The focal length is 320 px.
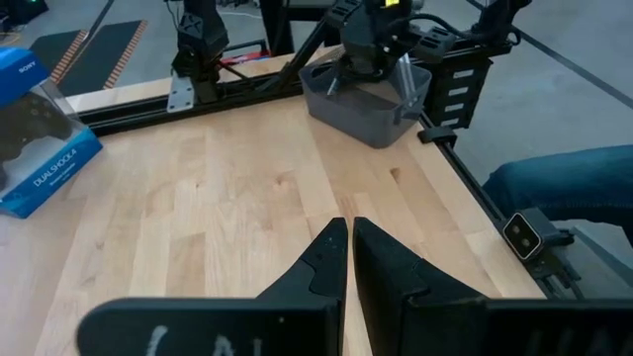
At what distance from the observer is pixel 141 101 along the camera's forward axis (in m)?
0.65

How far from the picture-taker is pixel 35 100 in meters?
0.47

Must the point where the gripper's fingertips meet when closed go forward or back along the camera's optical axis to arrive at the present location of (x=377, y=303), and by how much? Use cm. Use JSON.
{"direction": "back", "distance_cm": 3.1}

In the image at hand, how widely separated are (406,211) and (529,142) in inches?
63.39

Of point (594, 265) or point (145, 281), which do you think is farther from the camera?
point (594, 265)

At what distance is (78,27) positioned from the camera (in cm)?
328.1

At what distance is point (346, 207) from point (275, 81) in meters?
0.32

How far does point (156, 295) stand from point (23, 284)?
0.614 feet

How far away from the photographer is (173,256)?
419 millimetres

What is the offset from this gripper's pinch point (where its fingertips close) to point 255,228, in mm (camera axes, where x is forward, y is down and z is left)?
(327, 46, 96)

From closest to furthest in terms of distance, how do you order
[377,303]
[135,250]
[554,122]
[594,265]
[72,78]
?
[377,303]
[135,250]
[594,265]
[554,122]
[72,78]

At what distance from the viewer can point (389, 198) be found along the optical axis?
452 mm

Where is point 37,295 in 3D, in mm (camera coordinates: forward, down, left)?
(398, 143, 353)

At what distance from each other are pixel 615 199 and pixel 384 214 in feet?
1.79

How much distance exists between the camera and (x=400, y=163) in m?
0.50

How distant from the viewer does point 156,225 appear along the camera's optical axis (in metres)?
0.46

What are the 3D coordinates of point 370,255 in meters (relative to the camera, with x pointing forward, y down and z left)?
(0.082, 0.019, -0.013)

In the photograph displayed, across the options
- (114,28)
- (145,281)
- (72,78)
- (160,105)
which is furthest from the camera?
(114,28)

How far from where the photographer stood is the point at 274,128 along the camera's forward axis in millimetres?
583

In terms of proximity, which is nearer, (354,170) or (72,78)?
(354,170)

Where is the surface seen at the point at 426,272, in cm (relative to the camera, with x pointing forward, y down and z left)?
(6.8, 1.9, -2.3)

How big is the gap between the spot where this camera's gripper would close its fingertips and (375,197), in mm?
353

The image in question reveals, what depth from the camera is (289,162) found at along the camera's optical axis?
51.9cm

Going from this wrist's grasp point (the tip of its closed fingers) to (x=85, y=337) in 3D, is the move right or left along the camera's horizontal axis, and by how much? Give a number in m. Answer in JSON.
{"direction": "left", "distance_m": 0.037}

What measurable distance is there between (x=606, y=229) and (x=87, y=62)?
3.66 meters

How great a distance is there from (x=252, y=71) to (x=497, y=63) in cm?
213.7

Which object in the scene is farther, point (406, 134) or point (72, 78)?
point (72, 78)
